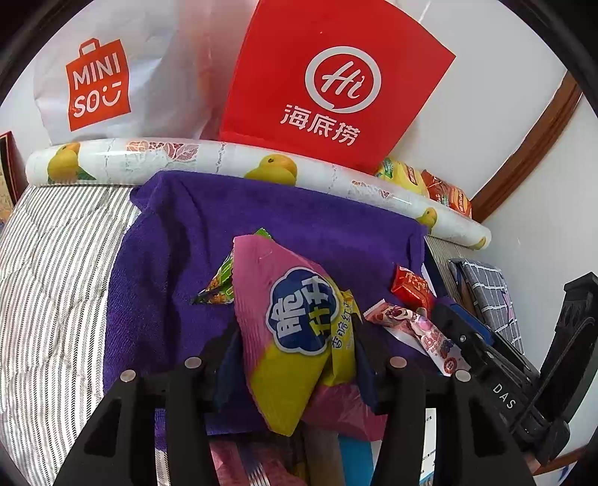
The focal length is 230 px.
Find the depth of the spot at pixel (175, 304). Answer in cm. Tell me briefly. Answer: The camera is 15.4cm from the spot at pixel (175, 304).
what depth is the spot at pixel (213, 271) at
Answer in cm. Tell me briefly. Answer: 18.3cm, roughly.
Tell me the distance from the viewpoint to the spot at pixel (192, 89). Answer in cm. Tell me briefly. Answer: 17.8cm from the camera.
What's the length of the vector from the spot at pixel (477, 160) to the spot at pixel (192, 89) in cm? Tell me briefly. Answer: Straight line: 61.9cm.
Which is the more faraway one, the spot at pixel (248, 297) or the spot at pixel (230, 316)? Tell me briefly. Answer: The spot at pixel (230, 316), it's more distant.
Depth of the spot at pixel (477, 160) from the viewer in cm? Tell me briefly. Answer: Roughly 40.3cm.
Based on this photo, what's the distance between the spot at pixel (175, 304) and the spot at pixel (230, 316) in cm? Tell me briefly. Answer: Somewhere around 4.4cm.
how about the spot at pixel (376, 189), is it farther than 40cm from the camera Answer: No
